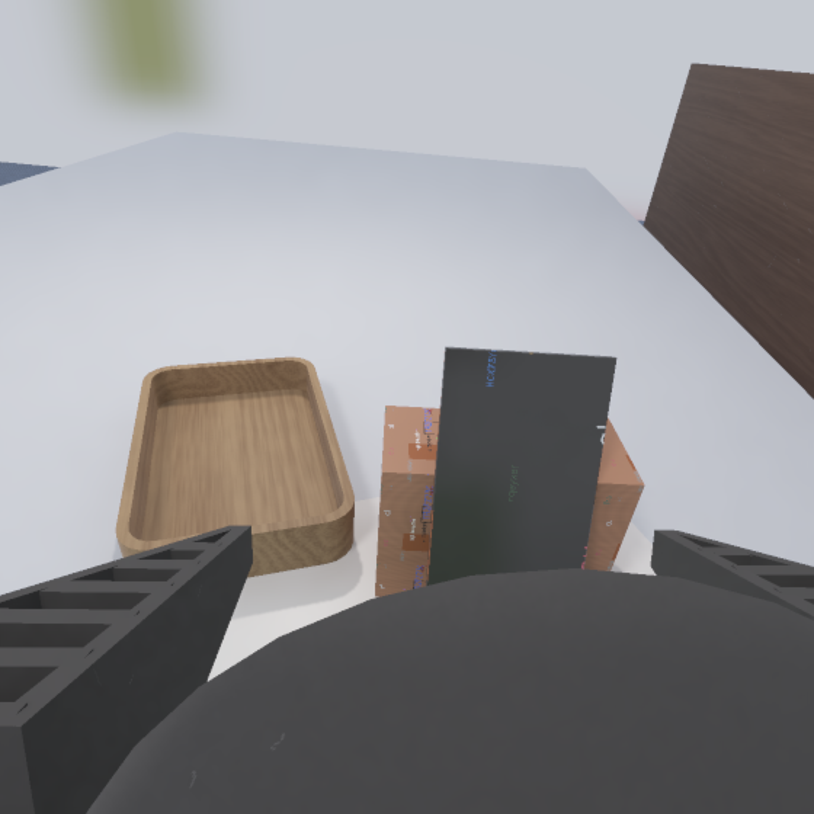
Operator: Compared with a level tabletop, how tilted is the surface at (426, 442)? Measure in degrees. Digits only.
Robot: 0
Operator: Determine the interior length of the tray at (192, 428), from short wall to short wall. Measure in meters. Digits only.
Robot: 0.177
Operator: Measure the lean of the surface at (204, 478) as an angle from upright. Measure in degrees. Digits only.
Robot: 90
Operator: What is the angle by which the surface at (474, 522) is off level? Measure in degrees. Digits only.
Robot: 71
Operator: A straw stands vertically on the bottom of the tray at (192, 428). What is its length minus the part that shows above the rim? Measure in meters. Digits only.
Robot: 0.027
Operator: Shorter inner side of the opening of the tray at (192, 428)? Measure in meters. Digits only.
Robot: 0.113
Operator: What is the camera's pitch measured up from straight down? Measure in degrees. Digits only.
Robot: 57
